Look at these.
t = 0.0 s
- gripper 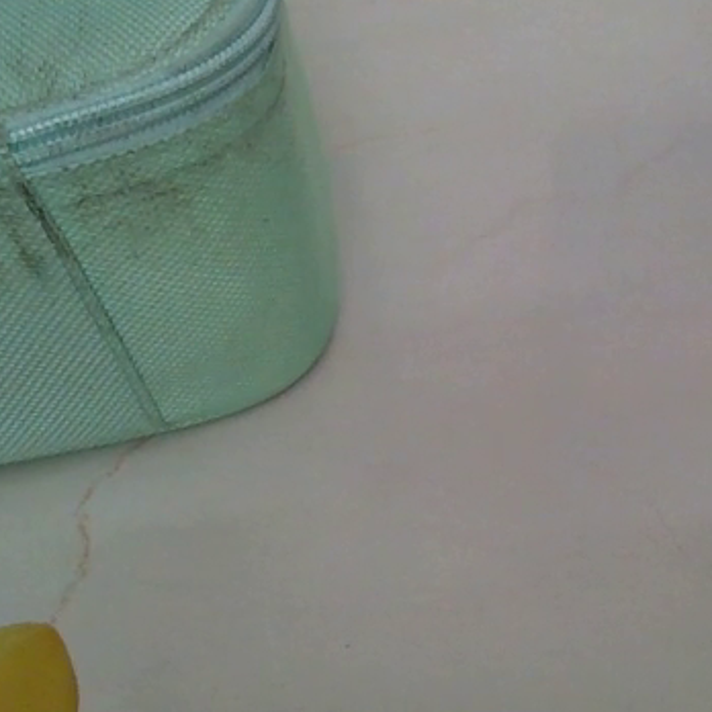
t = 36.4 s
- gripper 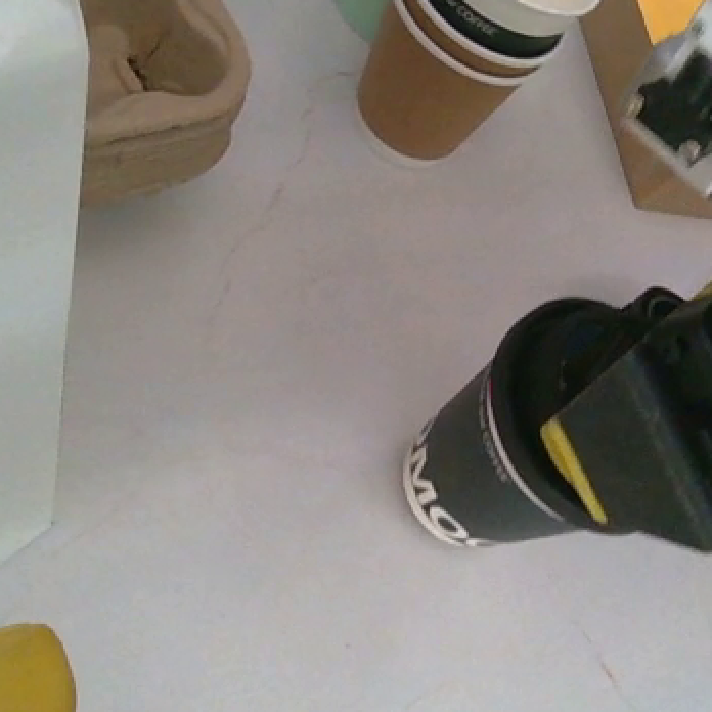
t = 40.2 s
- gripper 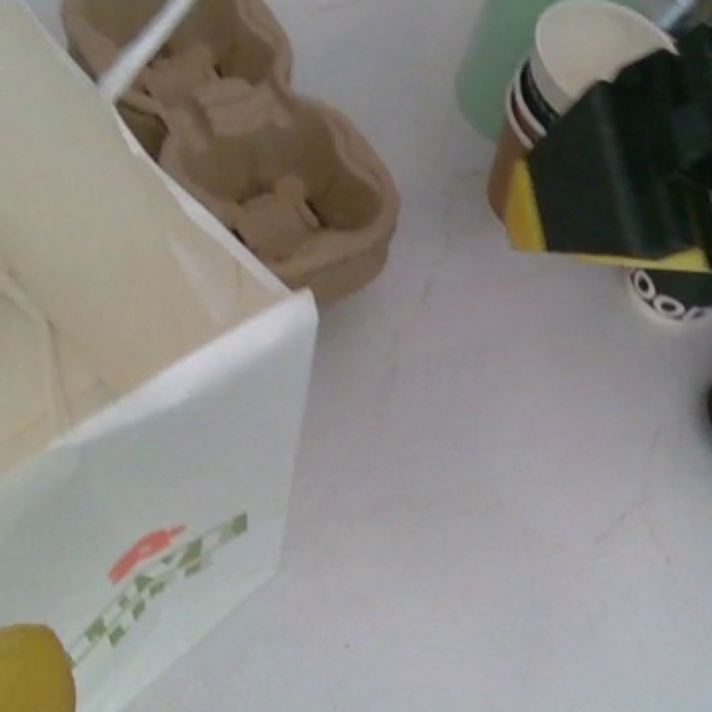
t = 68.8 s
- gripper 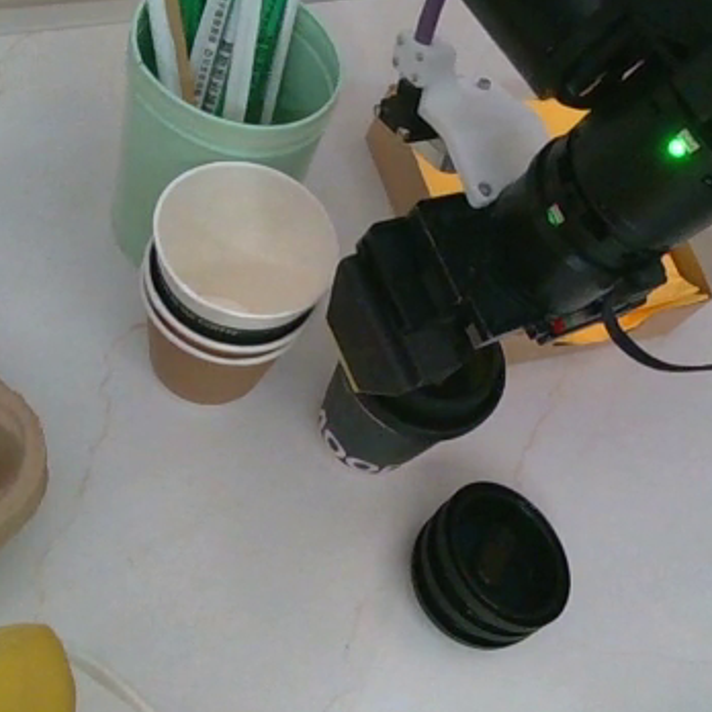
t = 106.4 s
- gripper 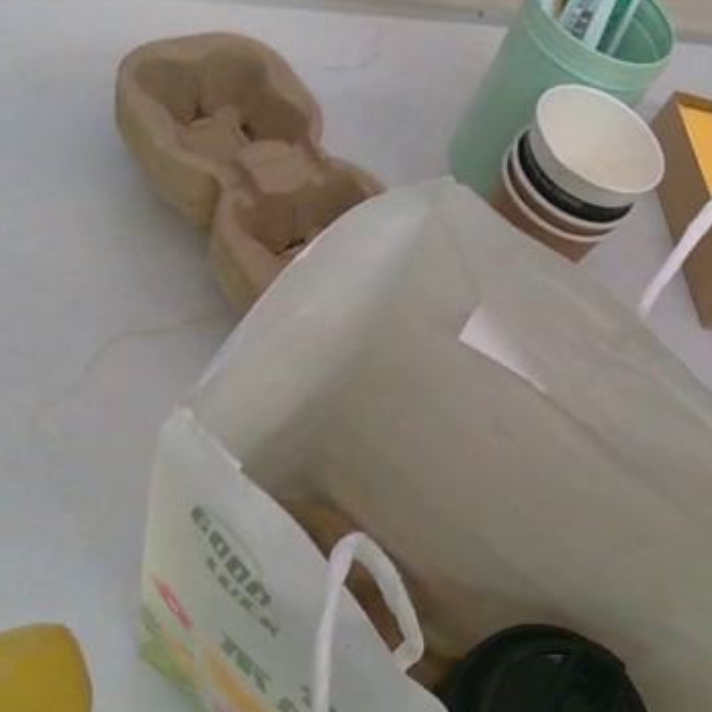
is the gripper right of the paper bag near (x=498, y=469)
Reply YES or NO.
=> NO
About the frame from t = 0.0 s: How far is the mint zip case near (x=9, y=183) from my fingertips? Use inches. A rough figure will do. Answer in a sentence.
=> The distance from the fingertips to the mint zip case near (x=9, y=183) is 5 inches.
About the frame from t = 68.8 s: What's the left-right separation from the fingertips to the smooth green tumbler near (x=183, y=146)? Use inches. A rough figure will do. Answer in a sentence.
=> The horizontal offset in the image from the tool tip to the smooth green tumbler near (x=183, y=146) is 5 inches left.
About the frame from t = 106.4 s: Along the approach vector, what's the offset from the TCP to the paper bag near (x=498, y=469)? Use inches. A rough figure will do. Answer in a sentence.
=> The fingertips would come level with the paper bag near (x=498, y=469) after a forward move of 8 inches.
